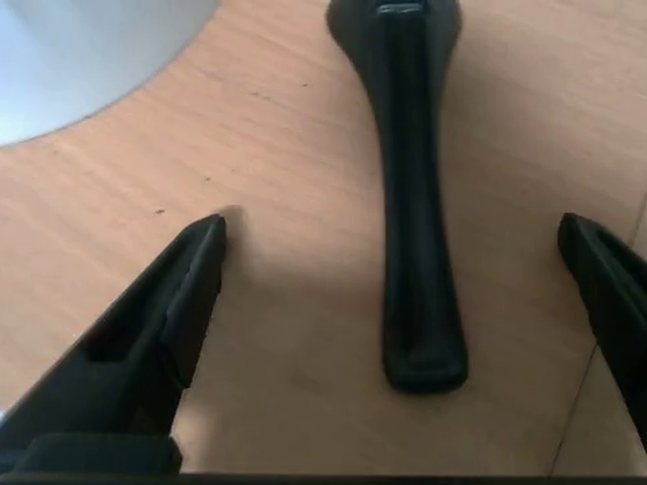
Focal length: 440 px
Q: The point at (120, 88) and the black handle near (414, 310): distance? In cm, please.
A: 12.0 centimeters.
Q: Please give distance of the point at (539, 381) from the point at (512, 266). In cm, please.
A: 3.3 centimeters.
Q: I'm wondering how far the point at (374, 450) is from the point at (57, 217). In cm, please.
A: 11.6 centimeters.
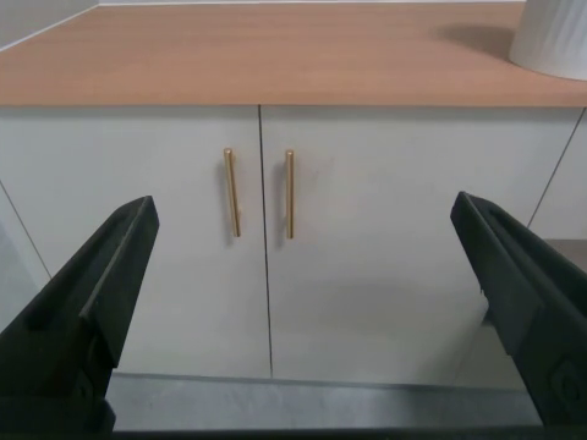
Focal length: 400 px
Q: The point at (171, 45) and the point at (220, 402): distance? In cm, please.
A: 80.1 centimeters.
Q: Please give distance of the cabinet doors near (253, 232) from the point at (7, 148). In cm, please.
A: 37.2 centimeters.
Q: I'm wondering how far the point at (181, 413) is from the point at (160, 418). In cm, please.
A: 4.9 centimeters.
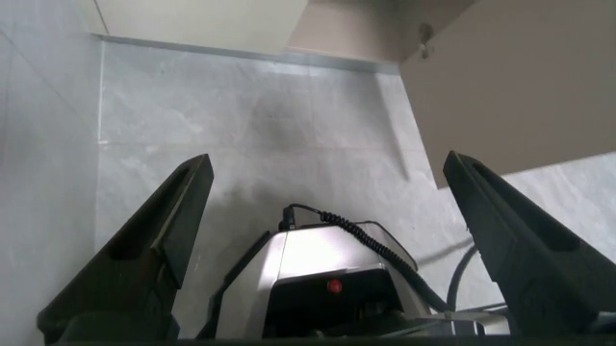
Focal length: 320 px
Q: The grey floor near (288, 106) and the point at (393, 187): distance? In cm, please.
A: 42.4 centimeters.
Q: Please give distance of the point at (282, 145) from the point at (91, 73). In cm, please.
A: 48.4 centimeters.
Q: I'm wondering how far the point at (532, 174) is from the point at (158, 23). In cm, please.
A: 140.1 centimeters.
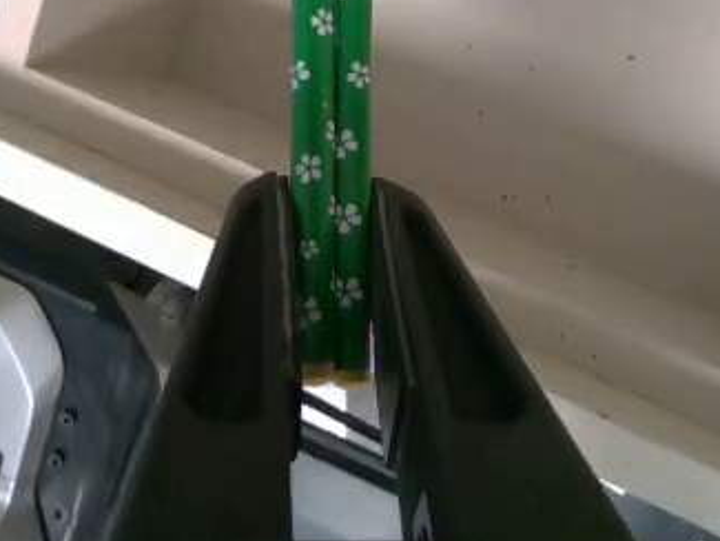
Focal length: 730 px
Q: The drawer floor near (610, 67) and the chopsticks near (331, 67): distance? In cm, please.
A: 27.3 centimeters.
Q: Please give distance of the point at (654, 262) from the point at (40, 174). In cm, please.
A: 29.0 centimeters.
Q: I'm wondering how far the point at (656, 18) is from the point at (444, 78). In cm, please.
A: 10.0 centimeters.
